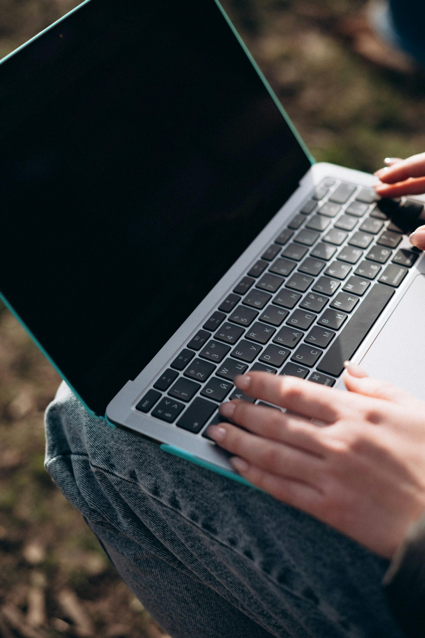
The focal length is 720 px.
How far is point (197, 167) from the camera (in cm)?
62.0
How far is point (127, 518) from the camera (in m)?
0.55
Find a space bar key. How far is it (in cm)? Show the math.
Location: (355, 330)
Endpoints: (326, 372), (387, 286)
Size in pixels = sqrt((387 - 326)^2 + (372 - 286)^2) = 105 px
True size ≈ 8.4 cm
Depth = focal length * true size / size in pixels = 720 * 8.4 / 105 = 57.6 cm
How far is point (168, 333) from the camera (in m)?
0.58
